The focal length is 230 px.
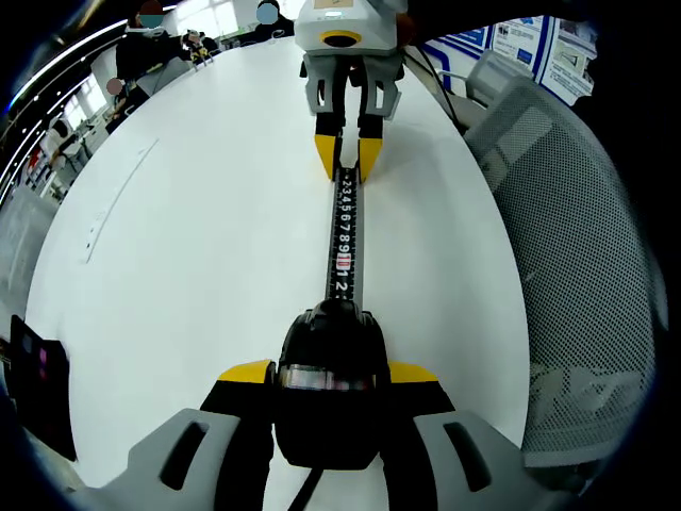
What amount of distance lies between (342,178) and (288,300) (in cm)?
12.9

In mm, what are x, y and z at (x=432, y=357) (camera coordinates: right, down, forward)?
(72, 73, 145)

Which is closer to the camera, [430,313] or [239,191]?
[430,313]

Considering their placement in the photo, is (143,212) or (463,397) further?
(143,212)

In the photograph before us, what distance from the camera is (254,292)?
17.4 cm

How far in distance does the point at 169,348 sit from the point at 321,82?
0.915ft

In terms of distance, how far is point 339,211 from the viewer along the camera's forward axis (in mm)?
202

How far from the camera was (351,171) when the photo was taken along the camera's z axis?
219 mm

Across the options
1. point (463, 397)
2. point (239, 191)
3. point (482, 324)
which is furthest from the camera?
point (239, 191)

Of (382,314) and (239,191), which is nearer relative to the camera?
(382,314)

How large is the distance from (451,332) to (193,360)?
210 millimetres

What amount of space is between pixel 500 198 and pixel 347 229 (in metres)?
0.211

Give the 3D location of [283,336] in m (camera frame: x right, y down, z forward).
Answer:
(-0.038, 0.058, 0.158)

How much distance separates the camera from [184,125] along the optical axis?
340 millimetres

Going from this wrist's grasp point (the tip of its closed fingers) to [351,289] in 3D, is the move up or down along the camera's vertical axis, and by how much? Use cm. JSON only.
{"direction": "up", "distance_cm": 3.6}

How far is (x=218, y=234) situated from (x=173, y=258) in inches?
2.27

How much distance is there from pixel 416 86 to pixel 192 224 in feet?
1.638

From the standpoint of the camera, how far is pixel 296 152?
25.2 centimetres

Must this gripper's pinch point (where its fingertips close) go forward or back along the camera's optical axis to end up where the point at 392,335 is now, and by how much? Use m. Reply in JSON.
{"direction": "forward", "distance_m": 0.038}

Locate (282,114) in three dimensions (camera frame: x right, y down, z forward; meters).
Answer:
(-0.085, -0.235, 0.305)

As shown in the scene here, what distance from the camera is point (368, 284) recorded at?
0.173 meters

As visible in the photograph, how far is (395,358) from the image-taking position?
0.478 ft

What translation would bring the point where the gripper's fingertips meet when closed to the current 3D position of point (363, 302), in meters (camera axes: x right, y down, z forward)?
(0.018, -0.026, 0.051)

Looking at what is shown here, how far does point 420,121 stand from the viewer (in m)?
0.284

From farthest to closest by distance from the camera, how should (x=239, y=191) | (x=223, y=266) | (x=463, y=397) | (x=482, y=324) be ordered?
(x=239, y=191) > (x=223, y=266) > (x=482, y=324) > (x=463, y=397)

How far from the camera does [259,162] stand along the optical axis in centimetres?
24.7

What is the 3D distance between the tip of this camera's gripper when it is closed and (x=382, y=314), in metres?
0.059
